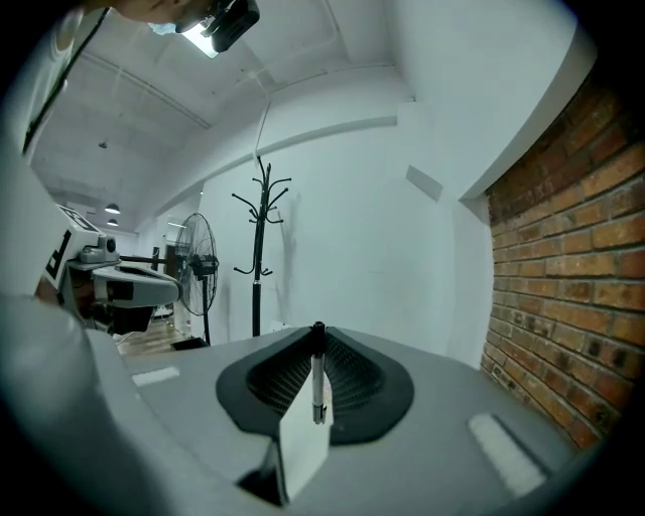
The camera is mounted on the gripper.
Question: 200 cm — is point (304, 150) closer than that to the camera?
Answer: yes

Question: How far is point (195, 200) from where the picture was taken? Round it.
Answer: 229 cm

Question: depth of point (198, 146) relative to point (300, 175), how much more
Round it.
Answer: 81 cm

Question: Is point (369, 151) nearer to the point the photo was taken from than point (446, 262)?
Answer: no

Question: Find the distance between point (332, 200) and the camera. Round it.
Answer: 94 cm

